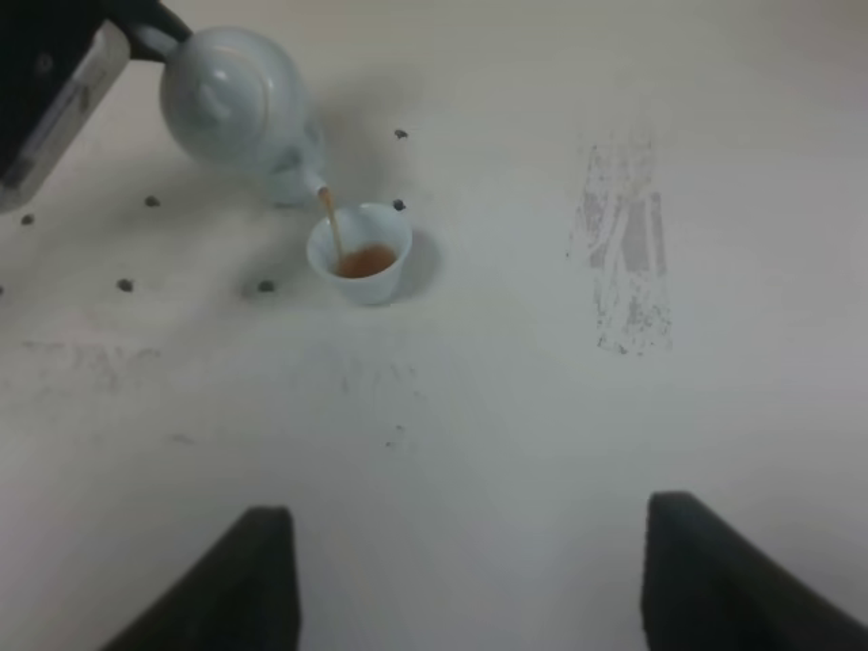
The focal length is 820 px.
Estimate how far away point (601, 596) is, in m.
0.37
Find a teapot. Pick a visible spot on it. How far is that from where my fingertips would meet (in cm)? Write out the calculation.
Where the fingertips would meet: pixel (454, 532), depth ≈ 12.0 cm
Teapot: pixel (233, 102), depth ≈ 40.6 cm
Ahead = object depth - fingertip depth = 40.6 - 12.0 = 28.6 cm
Right of the fingertips ≈ -10.2 cm
Down from the fingertips ≈ -14.0 cm
Distance = √(ahead² + right² + down²) = √(28.6² + (-10.2)² + (-14.0)²) = 33.4 cm
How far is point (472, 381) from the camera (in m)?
0.44
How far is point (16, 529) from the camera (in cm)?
40.7
